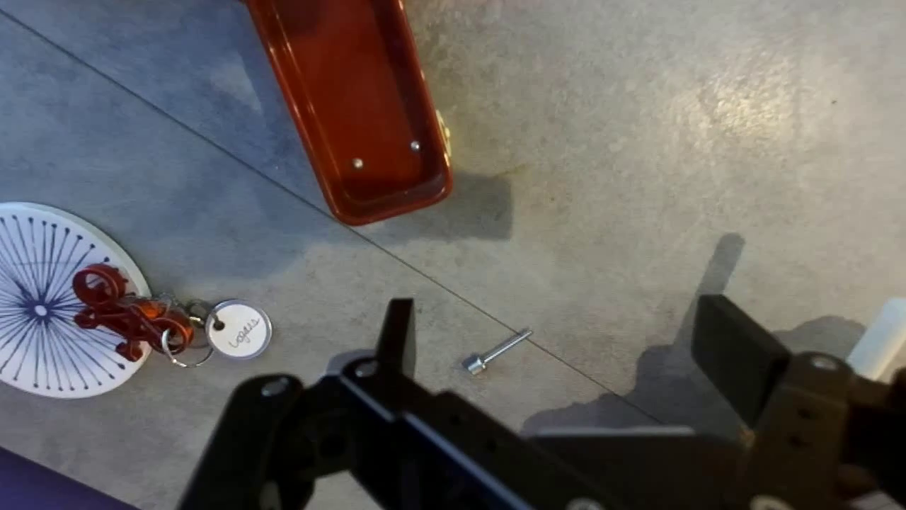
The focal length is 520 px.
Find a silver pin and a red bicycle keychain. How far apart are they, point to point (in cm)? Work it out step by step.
Silver pin: pixel (499, 350), depth: about 27.1 cm
Red bicycle keychain: pixel (135, 315), depth: about 24.6 cm
Gap in the image plane: about 17.6 cm
Depth gap = 27.1 - 24.6 = 2.5 cm
Distance = sqrt(gap in the image plane^2 + depth gap^2) = sqrt(17.6^2 + 2.5^2) = 17.8 cm
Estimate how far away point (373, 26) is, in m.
0.191
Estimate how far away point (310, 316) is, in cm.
26.5
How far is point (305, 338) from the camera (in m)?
0.270
